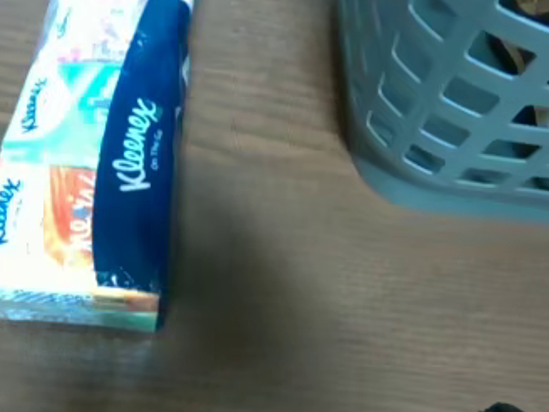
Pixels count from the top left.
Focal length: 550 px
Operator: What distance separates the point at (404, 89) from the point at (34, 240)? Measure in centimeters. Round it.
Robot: 16
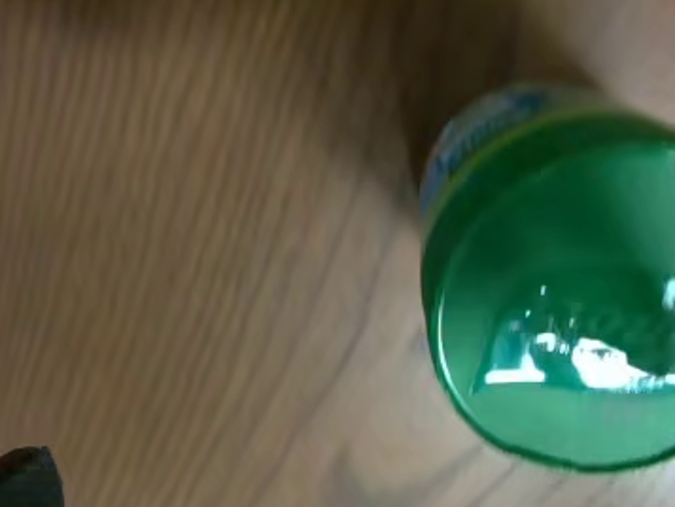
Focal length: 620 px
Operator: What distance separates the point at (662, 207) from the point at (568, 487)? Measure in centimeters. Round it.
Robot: 16
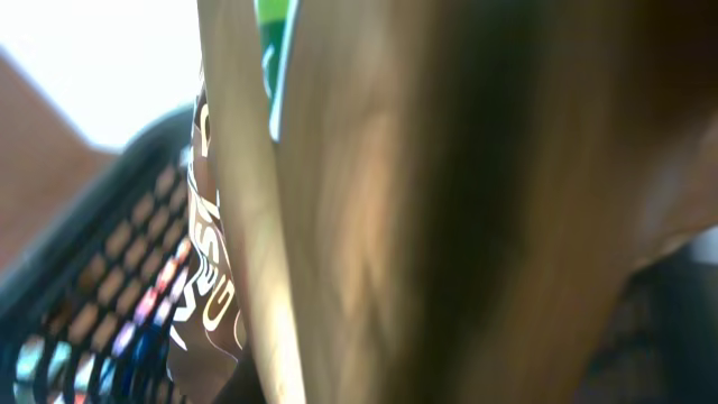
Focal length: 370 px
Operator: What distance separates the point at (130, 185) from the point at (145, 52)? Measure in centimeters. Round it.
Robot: 48
